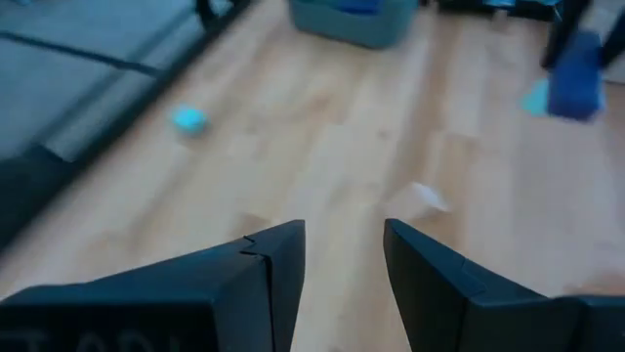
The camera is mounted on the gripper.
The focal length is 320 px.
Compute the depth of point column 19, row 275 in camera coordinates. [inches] Around 11.3 inches
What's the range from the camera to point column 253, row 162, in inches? Around 13.9 inches
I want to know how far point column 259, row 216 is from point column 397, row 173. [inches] Around 6.0 inches
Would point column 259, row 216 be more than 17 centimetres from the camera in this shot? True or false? True
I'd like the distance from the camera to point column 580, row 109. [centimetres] Around 18.9 centimetres
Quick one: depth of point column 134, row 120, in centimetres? Around 39.9 centimetres
